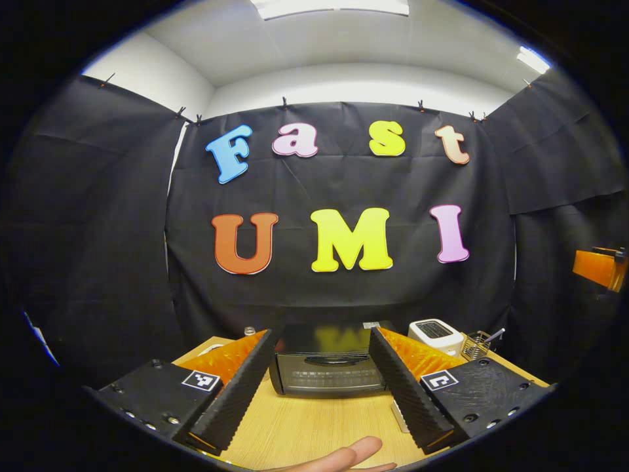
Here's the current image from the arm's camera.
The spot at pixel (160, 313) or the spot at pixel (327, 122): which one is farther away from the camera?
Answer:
the spot at pixel (327, 122)
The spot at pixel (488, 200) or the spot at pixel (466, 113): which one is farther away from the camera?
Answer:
the spot at pixel (466, 113)
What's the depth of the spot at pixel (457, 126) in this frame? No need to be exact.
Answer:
around 32 inches
